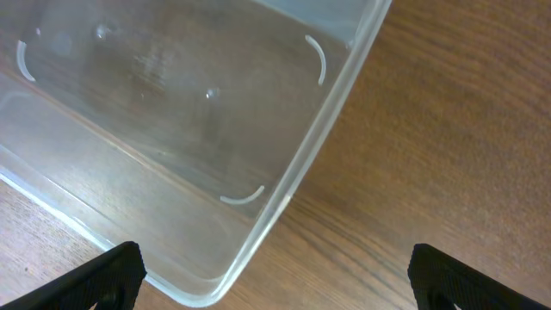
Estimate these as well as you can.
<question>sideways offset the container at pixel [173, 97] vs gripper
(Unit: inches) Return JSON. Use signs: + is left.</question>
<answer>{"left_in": 3.4}</answer>
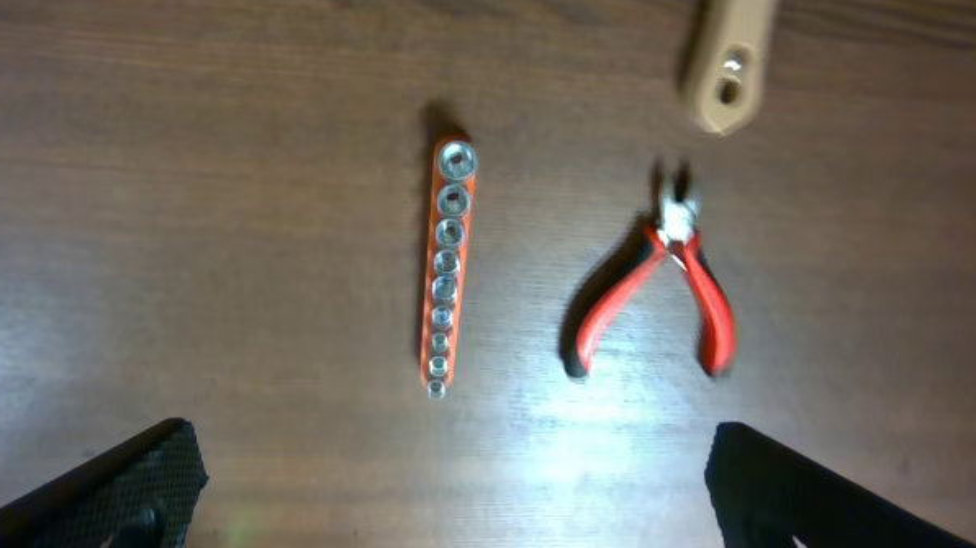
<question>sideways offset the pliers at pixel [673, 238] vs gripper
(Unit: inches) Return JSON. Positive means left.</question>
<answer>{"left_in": -4.0}</answer>
